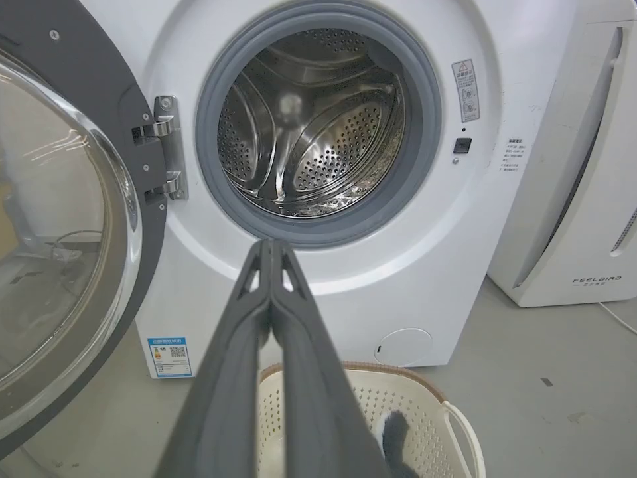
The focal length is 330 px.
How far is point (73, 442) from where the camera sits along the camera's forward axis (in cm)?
51.6

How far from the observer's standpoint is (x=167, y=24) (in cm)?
34.2

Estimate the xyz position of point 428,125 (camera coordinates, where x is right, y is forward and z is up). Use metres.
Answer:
(0.151, 0.464, 0.157)

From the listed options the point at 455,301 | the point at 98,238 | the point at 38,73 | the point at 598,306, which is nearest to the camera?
the point at 38,73

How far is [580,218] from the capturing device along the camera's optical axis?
77.2cm

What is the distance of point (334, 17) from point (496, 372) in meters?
0.754

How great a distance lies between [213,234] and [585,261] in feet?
2.913

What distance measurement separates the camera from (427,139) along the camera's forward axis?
1.554 feet

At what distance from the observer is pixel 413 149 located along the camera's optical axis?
491mm

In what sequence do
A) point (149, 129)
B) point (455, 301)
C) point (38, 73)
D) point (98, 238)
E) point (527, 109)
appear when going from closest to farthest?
1. point (38, 73)
2. point (98, 238)
3. point (149, 129)
4. point (527, 109)
5. point (455, 301)

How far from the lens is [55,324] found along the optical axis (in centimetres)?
29.9

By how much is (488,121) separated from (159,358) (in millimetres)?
668

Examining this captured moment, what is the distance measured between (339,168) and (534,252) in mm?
532

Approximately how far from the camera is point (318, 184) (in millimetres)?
837

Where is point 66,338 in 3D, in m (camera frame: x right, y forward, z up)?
(-0.255, 0.297, -0.102)

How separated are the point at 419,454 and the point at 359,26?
1.943ft

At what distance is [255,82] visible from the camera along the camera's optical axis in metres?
0.729

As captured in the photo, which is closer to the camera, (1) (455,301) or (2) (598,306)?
(1) (455,301)

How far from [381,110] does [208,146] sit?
0.486 meters

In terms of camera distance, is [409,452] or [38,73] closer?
[38,73]

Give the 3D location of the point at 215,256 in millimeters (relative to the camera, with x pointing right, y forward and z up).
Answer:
(-165, 508, -29)

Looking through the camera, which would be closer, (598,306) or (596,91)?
(596,91)

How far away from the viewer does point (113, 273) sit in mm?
309
